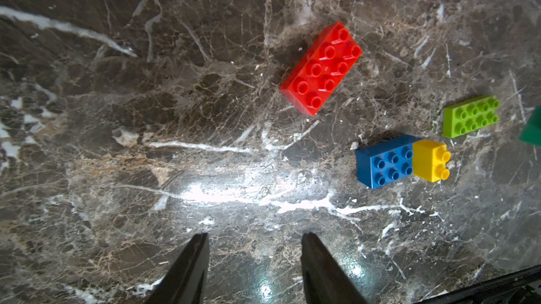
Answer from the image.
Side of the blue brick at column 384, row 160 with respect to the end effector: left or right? Right
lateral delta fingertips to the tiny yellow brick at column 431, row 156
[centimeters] Right by 15.8 centimeters
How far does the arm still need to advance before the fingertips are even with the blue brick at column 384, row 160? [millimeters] 89 millimeters
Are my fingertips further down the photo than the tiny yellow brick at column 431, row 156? Yes
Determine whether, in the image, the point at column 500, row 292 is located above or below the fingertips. Below
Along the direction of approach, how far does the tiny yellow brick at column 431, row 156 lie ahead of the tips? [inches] 3.4 inches
